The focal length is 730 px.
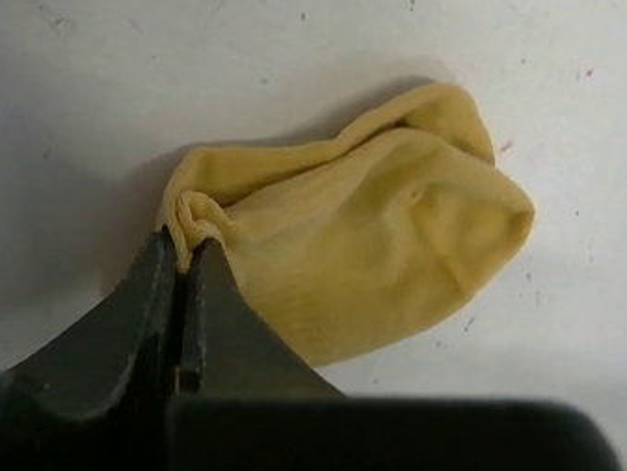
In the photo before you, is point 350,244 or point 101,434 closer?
point 101,434

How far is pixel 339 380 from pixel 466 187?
8.4 centimetres

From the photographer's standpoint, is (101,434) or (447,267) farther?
(447,267)

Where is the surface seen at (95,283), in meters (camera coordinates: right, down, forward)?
(-0.051, 0.011, 0.169)

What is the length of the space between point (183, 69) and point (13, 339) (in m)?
0.072

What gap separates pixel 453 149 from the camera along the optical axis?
206 mm

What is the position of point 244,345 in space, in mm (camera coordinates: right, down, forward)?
(-9, 13, 90)

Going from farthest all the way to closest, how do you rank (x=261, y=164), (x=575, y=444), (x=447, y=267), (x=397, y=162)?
(x=447, y=267) → (x=397, y=162) → (x=261, y=164) → (x=575, y=444)

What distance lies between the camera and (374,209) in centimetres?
20.2

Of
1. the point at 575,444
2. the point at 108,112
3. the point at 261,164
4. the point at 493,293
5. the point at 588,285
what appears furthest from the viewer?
the point at 588,285

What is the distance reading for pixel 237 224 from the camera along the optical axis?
168 millimetres

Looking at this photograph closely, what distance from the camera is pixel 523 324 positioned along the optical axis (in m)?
0.327

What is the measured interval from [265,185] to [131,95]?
44mm

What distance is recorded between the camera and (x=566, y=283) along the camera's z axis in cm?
33.3

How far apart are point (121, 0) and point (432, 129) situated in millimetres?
100

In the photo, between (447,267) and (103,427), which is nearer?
(103,427)

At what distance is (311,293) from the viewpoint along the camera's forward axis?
0.666 feet

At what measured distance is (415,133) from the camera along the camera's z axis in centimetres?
19.7

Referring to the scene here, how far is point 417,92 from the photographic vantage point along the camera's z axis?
196mm

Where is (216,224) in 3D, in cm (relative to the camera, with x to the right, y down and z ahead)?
(-2.2, -0.3, 16.4)

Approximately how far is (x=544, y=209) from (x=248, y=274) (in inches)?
5.83

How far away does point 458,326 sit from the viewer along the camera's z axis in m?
0.291

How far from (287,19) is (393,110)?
0.042 m
